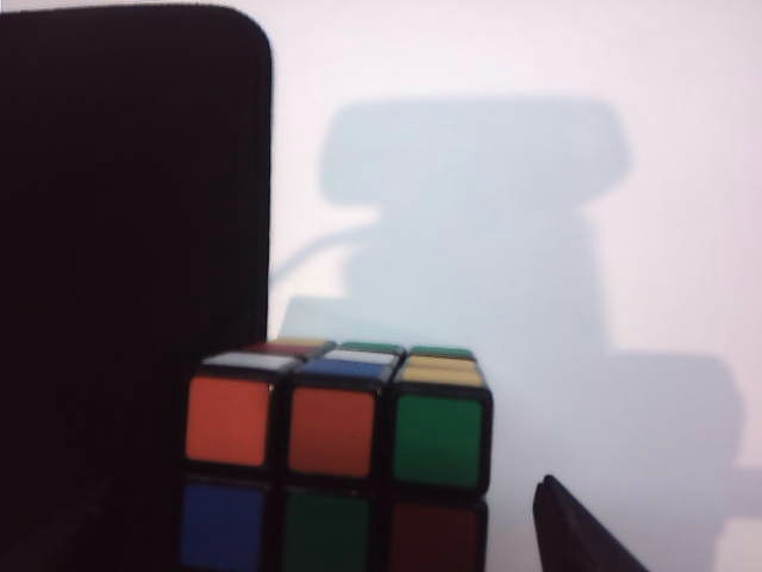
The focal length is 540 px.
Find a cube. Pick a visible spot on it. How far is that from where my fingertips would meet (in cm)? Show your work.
Where the fingertips would meet: at (337, 495), depth ≈ 9.6 cm
Cube: at (236, 386), depth ≈ 9.9 cm
Forward = object depth − fingertip depth = 9.9 − 9.6 = 0.3 cm
Right of the fingertips ≈ -1.9 cm
Down from the fingertips ≈ -1.9 cm
Distance = √(forward² + right² + down²) = √(0.3² + (-1.9)² + (-1.9)²) = 2.7 cm
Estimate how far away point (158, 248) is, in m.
0.157
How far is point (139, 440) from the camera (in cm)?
15.8
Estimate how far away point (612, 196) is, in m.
0.149
